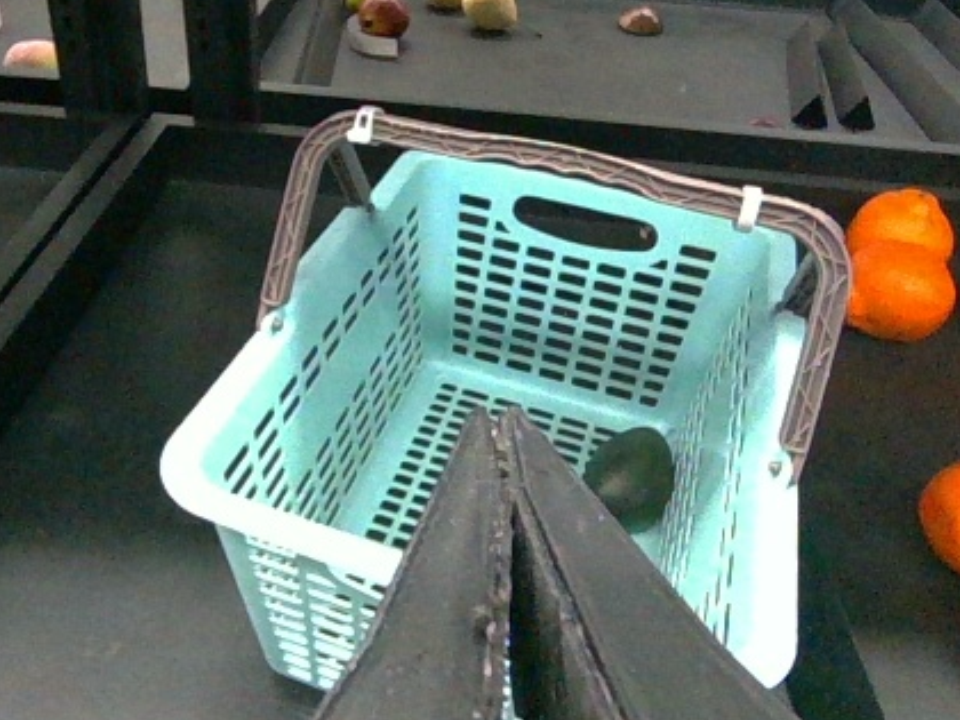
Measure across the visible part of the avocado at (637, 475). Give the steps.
Actual size: about 5.7 cm
Opposite edges: (604, 442), (665, 503)
Size in pixels = sqrt((665 - 604)^2 + (503 - 442)^2) = 86 px
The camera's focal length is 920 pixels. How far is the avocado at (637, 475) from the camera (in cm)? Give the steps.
Distance from the camera = focal length * actual size / size in pixels = 920 * 5.7 / 86 = 61.0 cm
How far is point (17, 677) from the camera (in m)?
0.53
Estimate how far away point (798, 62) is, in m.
1.40
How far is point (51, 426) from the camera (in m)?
0.70
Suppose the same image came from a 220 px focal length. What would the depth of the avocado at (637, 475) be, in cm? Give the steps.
Distance from the camera = focal length * actual size / size in pixels = 220 * 5.7 / 86 = 14.6 cm
